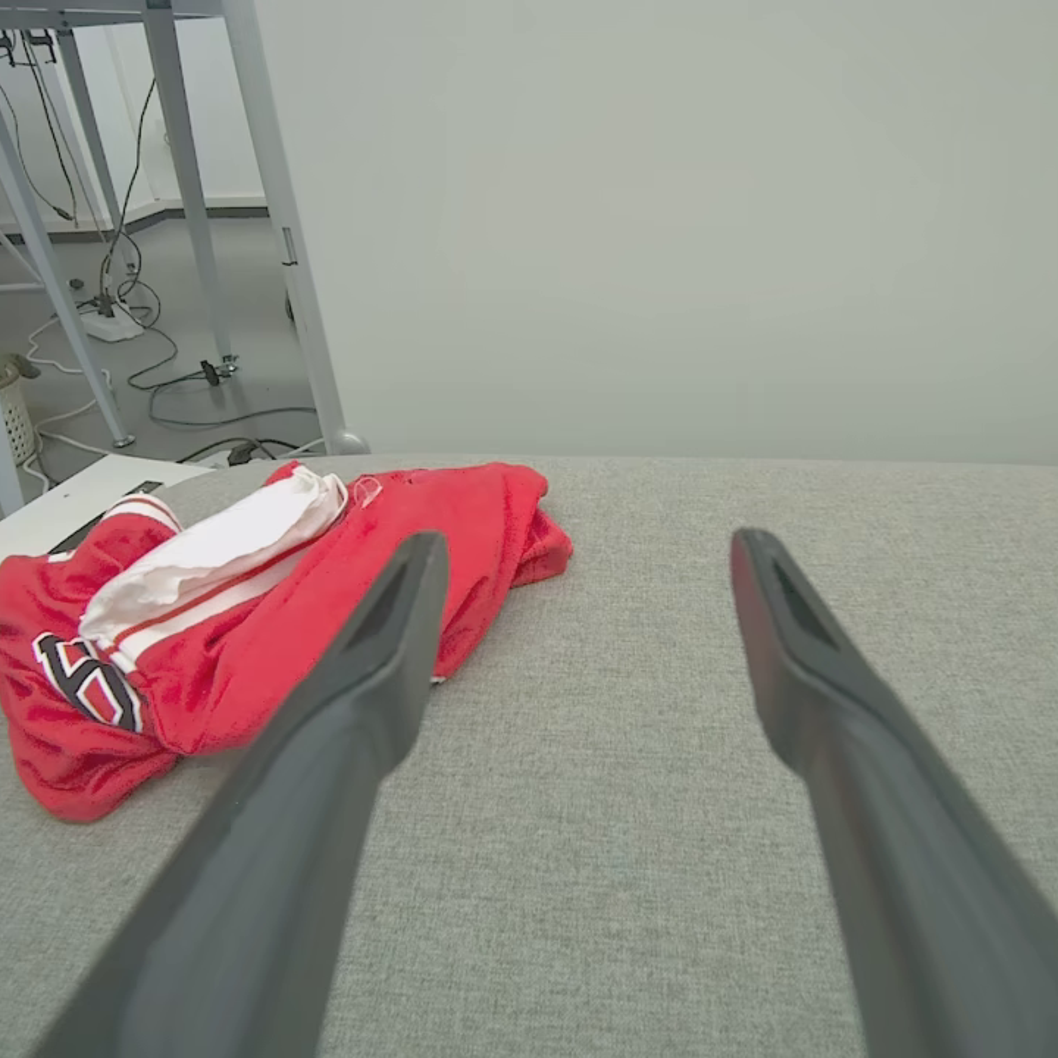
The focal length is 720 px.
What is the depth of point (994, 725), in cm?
26.8
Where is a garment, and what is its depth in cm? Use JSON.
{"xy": [165, 629], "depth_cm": 26.6}
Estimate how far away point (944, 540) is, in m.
0.37
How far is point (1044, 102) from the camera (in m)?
0.51
